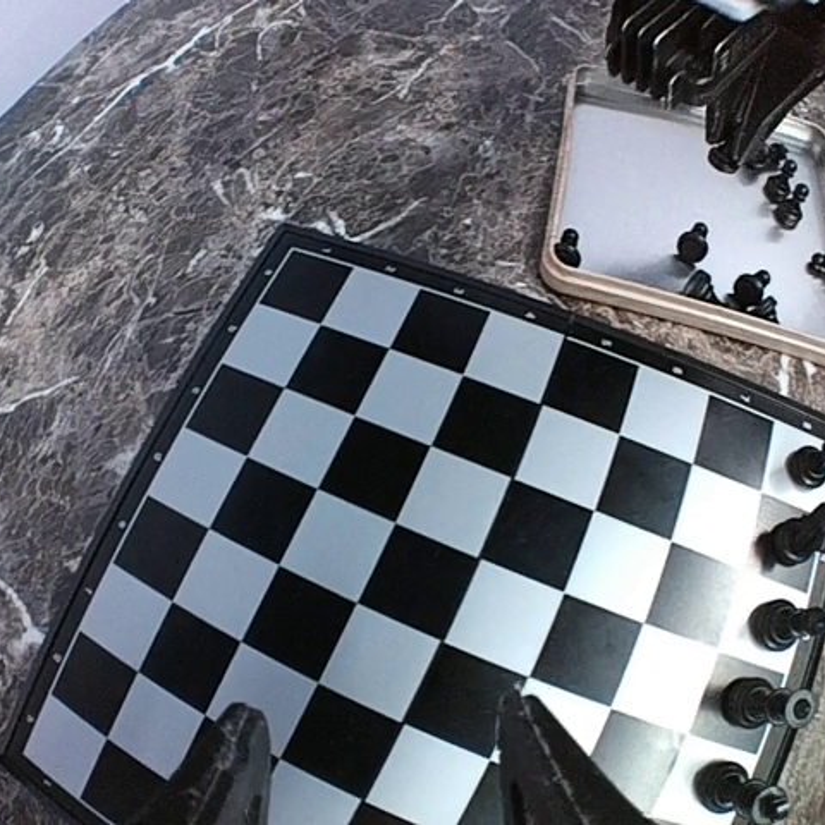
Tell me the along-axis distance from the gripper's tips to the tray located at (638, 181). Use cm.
Roughly 23.8 cm ahead of the tips.
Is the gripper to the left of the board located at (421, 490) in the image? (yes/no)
Yes.
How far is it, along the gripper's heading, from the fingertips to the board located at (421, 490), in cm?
About 12.0 cm, forward only.
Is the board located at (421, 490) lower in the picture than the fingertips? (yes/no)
No.
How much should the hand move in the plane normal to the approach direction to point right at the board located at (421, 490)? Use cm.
Shift 1.5 cm to the right and 2.4 cm down.
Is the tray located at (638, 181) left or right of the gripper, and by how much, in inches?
5.4 in to the right, approximately.
